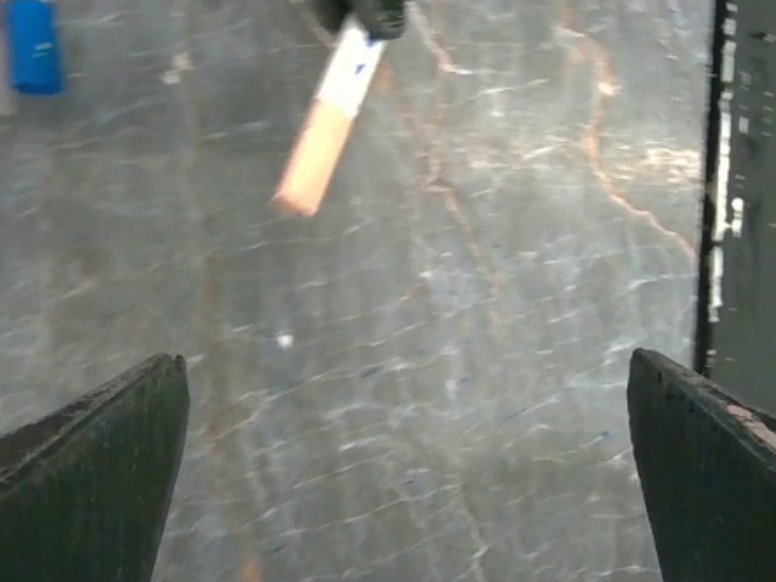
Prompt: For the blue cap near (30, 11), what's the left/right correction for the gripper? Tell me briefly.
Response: Around 13.1 cm to the left.

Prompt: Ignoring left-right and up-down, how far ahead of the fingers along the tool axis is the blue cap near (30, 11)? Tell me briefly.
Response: Still 15.7 cm.

